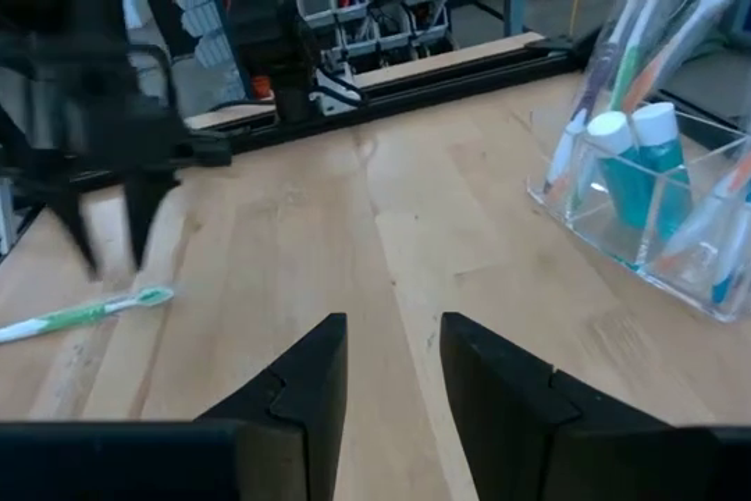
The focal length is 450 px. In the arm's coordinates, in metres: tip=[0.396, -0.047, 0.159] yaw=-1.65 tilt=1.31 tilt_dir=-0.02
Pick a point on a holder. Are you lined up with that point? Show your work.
Holder: at (623, 206)
Where the gripper would land, going straight down: below the picture
Offset right in the picture: about 0.155 m
Offset up in the picture: about 0.186 m
Picture right, in the arm's axes = (cos(yaw), sin(yaw)) = (cos(-1.65), sin(-1.65)) = (-0.079, -0.997)
Picture up, in the arm's axes = (-sin(yaw), cos(yaw)) = (0.997, -0.079)
Move = offset right * picture right + offset up * picture up = 0.155 * (-0.079, -0.997) + 0.186 * (0.997, -0.079) = (0.173, -0.169) m
Goal = tip + move = (0.396, -0.047) + (0.173, -0.169) = (0.569, -0.216) m
Length of the move = sqrt(0.173^2 + (-0.169)^2) = 0.242 m
Lined up (within 0.02 m)? 0.242 >= 0.02, so no
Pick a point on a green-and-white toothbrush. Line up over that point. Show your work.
Green-and-white toothbrush: at (150, 297)
Where the gripper would land, going straight down: below the picture
Offset right in the picture: about -0.213 m
Offset up in the picture: about 0.210 m
Picture right, in the arm's axes = (cos(yaw), sin(yaw)) = (cos(-1.65), sin(-1.65)) = (-0.079, -0.997)
Picture up, in the arm's axes = (-sin(yaw), cos(yaw)) = (0.997, -0.079)
Move = offset right * picture right + offset up * picture up = -0.213 * (-0.079, -0.997) + 0.210 * (0.997, -0.079) = (0.226, 0.196) m
Goal = tip + move = (0.396, -0.047) + (0.226, 0.196) = (0.622, 0.149) m
Length of the move = sqrt(0.226^2 + 0.196^2) = 0.299 m
Lined up to begin with (within 0.02 m)? 0.299 >= 0.02, so no
